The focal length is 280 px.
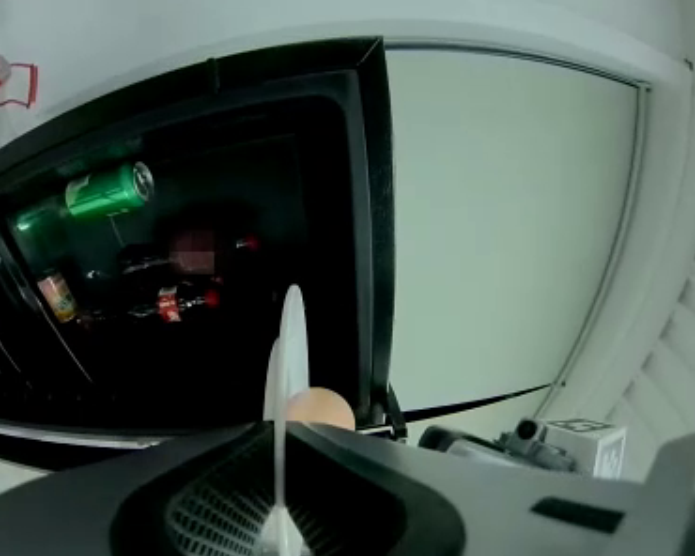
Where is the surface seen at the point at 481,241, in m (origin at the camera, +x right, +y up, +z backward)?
(0.492, 0.133, -1.034)

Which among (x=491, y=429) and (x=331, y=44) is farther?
(x=491, y=429)

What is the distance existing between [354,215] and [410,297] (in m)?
0.929

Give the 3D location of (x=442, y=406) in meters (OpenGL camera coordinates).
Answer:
(0.556, -0.713, -1.540)

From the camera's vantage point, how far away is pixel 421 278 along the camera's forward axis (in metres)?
1.062

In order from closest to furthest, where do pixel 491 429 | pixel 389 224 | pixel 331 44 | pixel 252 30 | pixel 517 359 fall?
pixel 331 44 < pixel 389 224 < pixel 252 30 < pixel 517 359 < pixel 491 429

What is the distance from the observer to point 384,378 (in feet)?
0.952

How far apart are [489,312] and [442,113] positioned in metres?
0.831

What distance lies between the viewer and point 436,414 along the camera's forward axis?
156.1 cm

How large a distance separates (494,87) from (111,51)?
40.79 inches

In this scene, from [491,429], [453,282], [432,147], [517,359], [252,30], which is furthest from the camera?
[491,429]

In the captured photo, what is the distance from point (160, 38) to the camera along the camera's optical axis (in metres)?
0.412

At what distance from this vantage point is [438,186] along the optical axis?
89.3 centimetres

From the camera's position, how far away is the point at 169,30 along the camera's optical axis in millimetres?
411

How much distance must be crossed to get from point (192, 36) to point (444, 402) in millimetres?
1835

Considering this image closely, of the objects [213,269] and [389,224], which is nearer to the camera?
[389,224]

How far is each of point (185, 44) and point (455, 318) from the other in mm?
1278

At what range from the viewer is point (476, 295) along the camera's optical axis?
45.76 inches

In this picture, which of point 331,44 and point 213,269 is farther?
point 213,269

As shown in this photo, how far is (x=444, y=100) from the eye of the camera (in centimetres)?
76.6

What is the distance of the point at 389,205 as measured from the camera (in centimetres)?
20.7

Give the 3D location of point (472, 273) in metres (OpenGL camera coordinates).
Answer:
(0.483, 0.019, -1.099)

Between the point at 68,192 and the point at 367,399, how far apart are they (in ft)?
1.490
